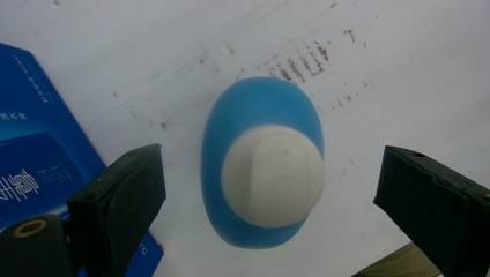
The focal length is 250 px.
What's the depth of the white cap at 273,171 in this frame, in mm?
71 mm
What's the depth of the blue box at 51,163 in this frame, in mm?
194 mm
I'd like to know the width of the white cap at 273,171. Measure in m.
0.031 m
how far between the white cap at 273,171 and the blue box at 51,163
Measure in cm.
20.1 cm
